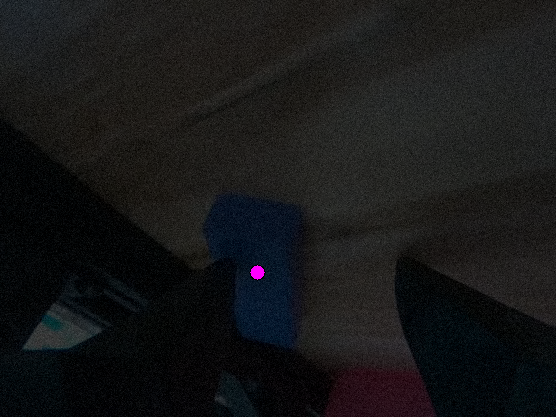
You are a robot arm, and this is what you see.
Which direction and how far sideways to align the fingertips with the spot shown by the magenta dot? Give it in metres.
0.018 to the left
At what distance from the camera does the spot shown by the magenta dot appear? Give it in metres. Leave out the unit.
0.104
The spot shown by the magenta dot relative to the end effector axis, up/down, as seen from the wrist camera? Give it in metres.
0.004 up
